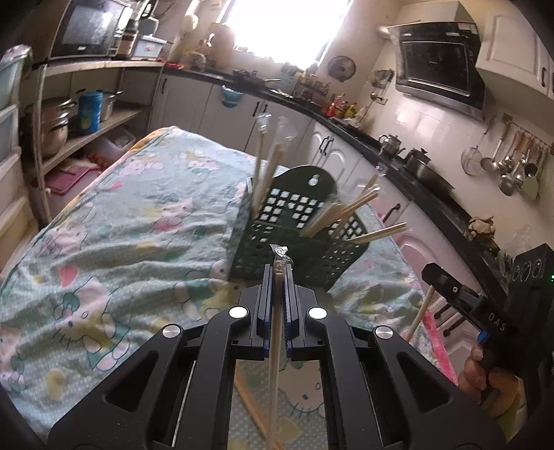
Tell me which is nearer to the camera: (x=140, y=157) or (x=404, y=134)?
(x=140, y=157)

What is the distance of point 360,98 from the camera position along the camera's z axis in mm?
1872

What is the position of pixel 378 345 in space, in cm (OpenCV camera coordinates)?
(3.7, 4.5, 6.1)

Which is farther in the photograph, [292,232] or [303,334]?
[292,232]

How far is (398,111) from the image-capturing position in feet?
4.537

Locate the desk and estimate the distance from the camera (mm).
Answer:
(121, 222), 266 mm

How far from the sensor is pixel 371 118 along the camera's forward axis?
1704 millimetres

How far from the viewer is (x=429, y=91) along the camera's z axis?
0.976 m

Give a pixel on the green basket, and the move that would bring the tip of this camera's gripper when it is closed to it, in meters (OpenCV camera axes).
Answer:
(298, 239), offset (0.026, -0.013, 0.124)

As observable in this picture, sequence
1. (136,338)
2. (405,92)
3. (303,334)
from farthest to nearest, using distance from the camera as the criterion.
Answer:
(405,92) → (136,338) → (303,334)

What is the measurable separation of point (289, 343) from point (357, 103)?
2.405 metres

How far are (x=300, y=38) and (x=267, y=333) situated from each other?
2.475 metres

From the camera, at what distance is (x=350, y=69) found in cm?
172.4

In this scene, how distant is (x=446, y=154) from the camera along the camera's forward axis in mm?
940

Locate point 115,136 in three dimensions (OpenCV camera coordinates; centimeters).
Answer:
(-99.6, -52.1, 96.8)

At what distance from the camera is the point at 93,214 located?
0.246 m

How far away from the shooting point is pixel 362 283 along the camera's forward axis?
0.367 meters

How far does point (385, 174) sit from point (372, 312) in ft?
2.006

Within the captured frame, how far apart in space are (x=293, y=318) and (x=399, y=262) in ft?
1.814
